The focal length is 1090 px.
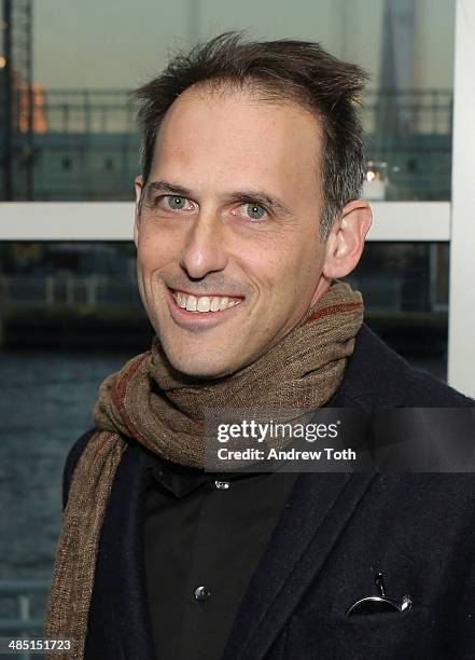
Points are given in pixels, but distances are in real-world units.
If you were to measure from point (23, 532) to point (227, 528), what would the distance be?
48.6 inches

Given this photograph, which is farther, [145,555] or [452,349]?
[452,349]

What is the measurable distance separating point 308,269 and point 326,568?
1.41 ft

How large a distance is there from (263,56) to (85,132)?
32.9 inches

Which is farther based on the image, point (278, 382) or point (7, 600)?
point (7, 600)

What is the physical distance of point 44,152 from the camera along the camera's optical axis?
2.37 metres

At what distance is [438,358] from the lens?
2.31 m

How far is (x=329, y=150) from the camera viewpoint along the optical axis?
1.61m

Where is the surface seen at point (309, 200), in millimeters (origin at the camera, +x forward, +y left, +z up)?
(1572, -105, 188)

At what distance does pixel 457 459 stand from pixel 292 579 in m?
0.29

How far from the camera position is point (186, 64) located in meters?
1.70

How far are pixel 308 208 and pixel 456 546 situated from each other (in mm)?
519

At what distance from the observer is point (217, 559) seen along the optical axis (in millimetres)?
1640

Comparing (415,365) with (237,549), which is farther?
(415,365)

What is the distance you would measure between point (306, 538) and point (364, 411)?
0.23 meters

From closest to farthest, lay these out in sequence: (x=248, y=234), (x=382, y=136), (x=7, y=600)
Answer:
(x=248, y=234)
(x=382, y=136)
(x=7, y=600)

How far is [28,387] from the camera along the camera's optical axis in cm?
264

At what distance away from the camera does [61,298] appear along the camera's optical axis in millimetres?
2521

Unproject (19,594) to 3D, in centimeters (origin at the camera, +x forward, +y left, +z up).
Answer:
(270, 54, -66)

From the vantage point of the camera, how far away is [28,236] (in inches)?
89.0

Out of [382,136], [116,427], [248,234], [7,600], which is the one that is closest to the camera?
[248,234]

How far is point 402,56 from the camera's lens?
2275 millimetres

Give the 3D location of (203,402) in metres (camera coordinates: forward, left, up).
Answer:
(1.66, 0.05, -0.11)
